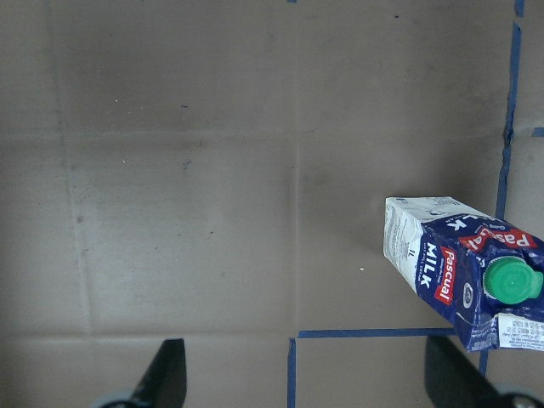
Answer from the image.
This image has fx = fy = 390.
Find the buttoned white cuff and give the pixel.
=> I don't see the buttoned white cuff anywhere in the frame.
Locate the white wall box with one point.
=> I can't answer that: there isn't a white wall box in the photo.
How far does the camera sit from the spot at pixel (25,30)?
=> Its depth is about 15.9 in.
Can you estimate how far the spot at pixel (277,17) is from the spot at pixel (107,236)?
=> About 11.9 in apart.
distance from camera to the milk carton?
=> It's roughly 11.2 in from the lens.
